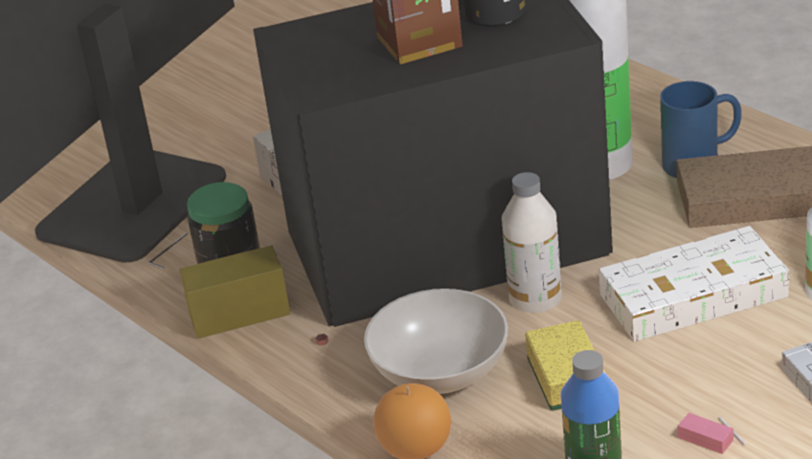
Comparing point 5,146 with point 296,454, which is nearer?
point 5,146

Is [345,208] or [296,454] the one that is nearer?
[345,208]

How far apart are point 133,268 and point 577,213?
0.550 m

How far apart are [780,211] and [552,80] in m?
0.360

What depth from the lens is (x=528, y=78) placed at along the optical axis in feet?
6.413

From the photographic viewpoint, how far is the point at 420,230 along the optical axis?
202.3cm

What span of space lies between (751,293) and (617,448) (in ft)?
1.015

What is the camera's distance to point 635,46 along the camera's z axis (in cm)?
407.1

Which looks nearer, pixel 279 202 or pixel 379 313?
pixel 379 313

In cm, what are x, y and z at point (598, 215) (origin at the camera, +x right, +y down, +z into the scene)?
(22.3, -1.6, 208.3)

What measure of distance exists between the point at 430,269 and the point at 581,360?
351 mm

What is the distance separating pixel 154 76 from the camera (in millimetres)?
2586

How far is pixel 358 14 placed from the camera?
2.068 m

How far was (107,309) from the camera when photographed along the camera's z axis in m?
3.462

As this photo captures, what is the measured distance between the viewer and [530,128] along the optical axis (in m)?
1.990

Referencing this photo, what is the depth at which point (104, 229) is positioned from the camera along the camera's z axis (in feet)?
7.414

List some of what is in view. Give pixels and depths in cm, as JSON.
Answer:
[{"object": "box", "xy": [693, 283], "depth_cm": 199.5}, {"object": "bottle", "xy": [530, 248], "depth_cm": 199.2}]

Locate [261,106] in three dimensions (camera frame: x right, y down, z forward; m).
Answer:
(-0.199, -0.170, 2.485)
